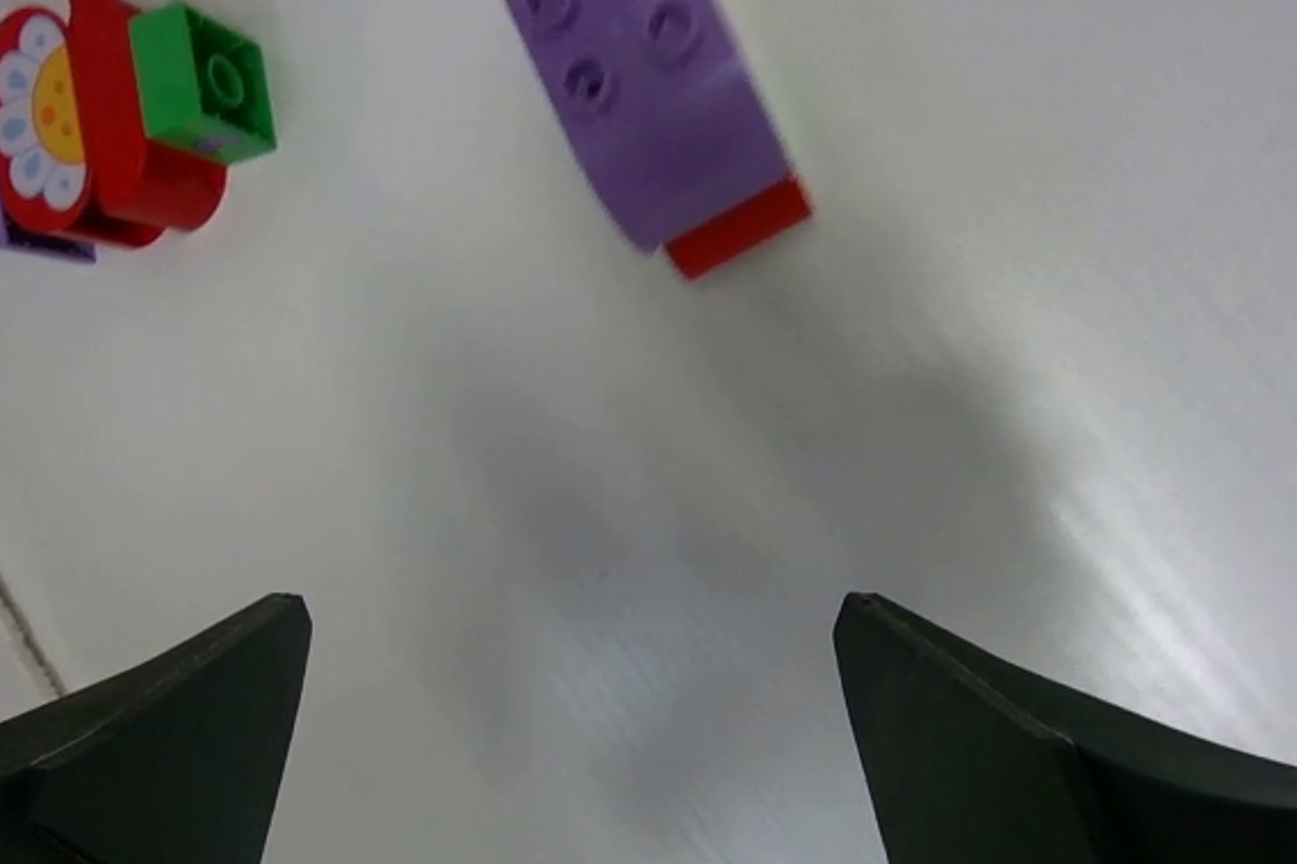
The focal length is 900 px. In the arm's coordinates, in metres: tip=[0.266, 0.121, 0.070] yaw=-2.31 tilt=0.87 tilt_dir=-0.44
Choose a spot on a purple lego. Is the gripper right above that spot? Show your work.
Purple lego: pixel (646, 78)
Where the gripper would land: (681, 567)
Error right in the image ≈ 0.013 m (measured parallel to the ground, though from here the point appears left of the landing spot)
Error up in the image ≈ 0.090 m
Image right, in the arm's axes = (cos(yaw), sin(yaw)) = (cos(-2.31), sin(-2.31)) = (-0.674, -0.739)
Image up, in the arm's axes = (-sin(yaw), cos(yaw)) = (0.739, -0.674)
Move = error right * image right + error up * image up = 0.013 * (-0.674, -0.739) + 0.090 * (0.739, -0.674) = (0.058, -0.070) m
New position = tip + move = (0.266, 0.121) + (0.058, -0.070) = (0.324, 0.051) m
Distance to move = sqrt(0.058^2 + (-0.070)^2) = 0.091 m
Lined up (within 0.02 m)? 0.091 >= 0.02, so no
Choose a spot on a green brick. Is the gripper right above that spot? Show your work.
Green brick: pixel (199, 71)
Where the gripper would land: (681, 567)
Error right in the image ≈ -0.126 m
Error up in the image ≈ 0.134 m
Image right, in the arm's axes = (cos(yaw), sin(yaw)) = (cos(-2.31), sin(-2.31)) = (-0.674, -0.739)
Image up, in the arm's axes = (-sin(yaw), cos(yaw)) = (0.739, -0.674)
Move = error right * image right + error up * image up = -0.126 * (-0.674, -0.739) + 0.134 * (0.739, -0.674) = (0.184, 0.003) m
New position = tip + move = (0.266, 0.121) + (0.184, 0.003) = (0.450, 0.124) m
Distance to move = sqrt(0.184^2 + 0.003^2) = 0.184 m
Lined up (within 0.02 m)? 0.184 >= 0.02, so no
